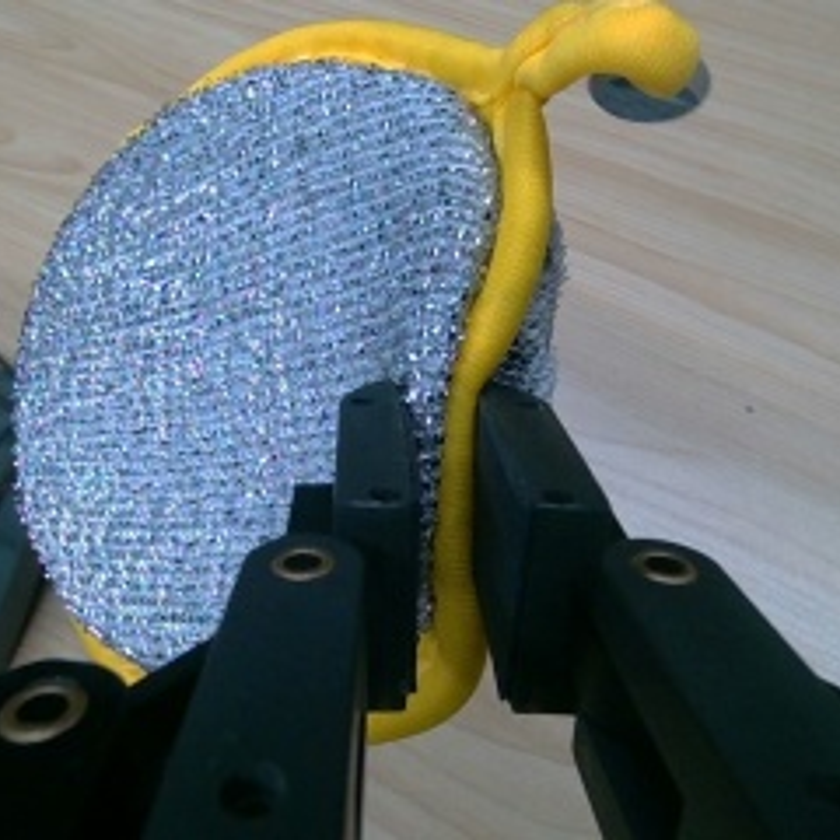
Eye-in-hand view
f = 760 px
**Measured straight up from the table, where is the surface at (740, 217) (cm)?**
0.0

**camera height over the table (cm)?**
24.0

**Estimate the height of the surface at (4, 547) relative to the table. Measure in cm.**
2.7

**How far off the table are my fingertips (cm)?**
13.6

